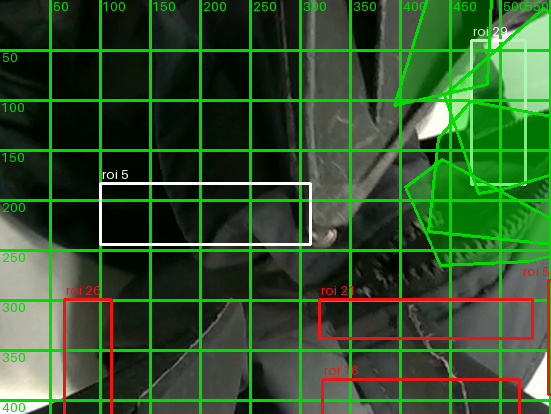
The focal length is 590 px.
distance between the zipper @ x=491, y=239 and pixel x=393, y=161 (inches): 1.5
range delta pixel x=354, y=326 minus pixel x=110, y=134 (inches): -4.5
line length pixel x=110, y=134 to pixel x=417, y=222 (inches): 6.6
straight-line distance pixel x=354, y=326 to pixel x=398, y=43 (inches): 3.3
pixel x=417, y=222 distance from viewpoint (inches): 6.7
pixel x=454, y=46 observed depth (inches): 6.9
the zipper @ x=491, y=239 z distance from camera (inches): 6.7
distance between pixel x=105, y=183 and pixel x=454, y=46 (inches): 7.0
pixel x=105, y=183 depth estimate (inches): 11.4
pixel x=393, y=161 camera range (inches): 7.1
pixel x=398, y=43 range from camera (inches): 6.7
